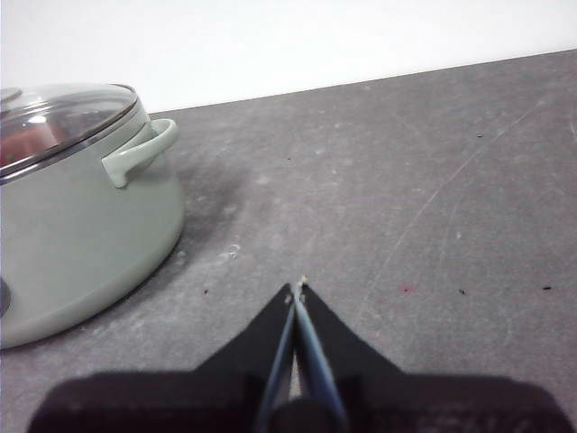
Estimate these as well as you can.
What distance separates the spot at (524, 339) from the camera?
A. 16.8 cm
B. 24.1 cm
B

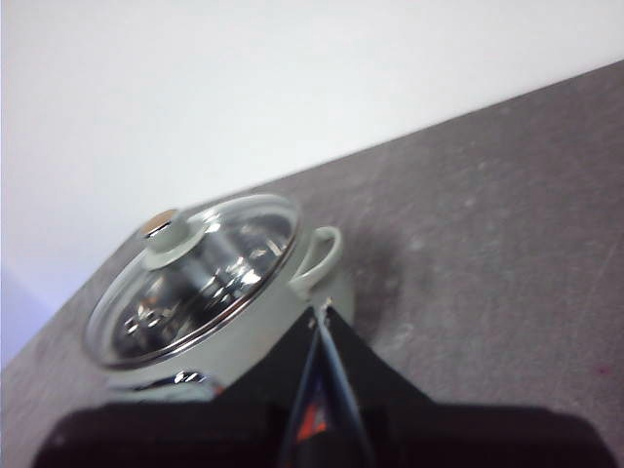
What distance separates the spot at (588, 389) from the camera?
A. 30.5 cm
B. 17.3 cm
A

